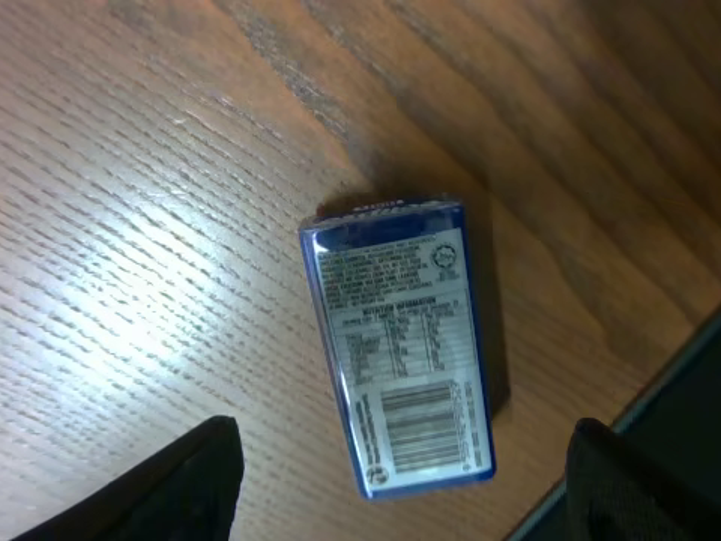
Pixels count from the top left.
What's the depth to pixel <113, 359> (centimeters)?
Approx. 14.6 centimeters
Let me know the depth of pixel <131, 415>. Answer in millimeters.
Approx. 151 millimeters
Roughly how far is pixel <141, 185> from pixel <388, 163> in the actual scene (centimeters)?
Approx. 6.5 centimeters
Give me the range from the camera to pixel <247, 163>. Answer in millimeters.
Approx. 130 millimeters
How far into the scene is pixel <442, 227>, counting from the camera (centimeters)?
Approx. 11.0 centimeters
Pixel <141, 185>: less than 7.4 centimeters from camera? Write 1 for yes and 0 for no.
0
